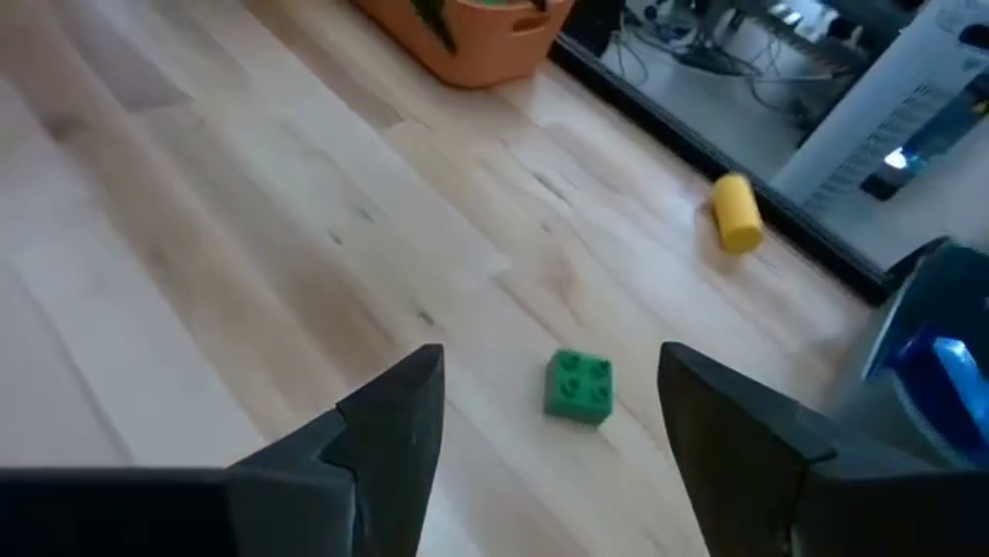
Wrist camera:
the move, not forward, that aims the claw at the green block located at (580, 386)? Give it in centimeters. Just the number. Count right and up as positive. [2.9, -8.7]
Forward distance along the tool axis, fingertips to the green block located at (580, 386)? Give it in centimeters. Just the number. 12.9
